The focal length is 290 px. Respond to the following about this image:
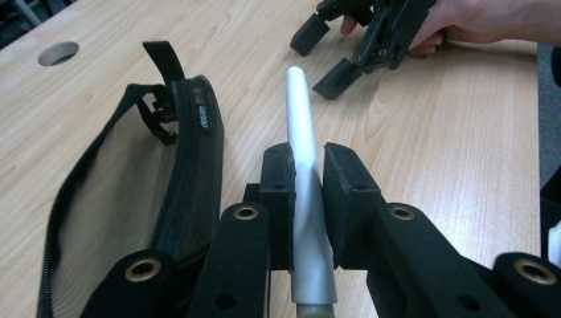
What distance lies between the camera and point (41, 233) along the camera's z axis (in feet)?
0.721

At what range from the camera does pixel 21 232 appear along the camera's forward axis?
0.727ft

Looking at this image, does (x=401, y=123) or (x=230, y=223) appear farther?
(x=401, y=123)

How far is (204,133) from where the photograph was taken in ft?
0.575

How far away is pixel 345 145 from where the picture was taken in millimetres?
244

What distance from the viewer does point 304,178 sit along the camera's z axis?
11.5cm

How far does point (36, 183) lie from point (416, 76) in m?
0.363

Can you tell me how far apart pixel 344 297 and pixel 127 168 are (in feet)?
0.661

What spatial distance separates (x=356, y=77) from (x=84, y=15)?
0.407 meters

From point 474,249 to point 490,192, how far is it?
49 millimetres

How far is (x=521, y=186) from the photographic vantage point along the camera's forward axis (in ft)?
0.693

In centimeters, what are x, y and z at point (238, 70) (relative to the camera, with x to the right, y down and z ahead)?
(-4.5, -9.5, 31.0)

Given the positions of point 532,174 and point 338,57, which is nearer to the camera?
point 532,174

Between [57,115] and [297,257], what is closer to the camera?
[297,257]

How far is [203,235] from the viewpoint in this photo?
157 millimetres

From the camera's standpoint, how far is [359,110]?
264 millimetres

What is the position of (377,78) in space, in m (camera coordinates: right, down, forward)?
(0.097, -0.080, 0.286)

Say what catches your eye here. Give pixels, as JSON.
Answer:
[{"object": "white pen", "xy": [299, 105]}, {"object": "black mesh zip pouch", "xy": [132, 179]}]
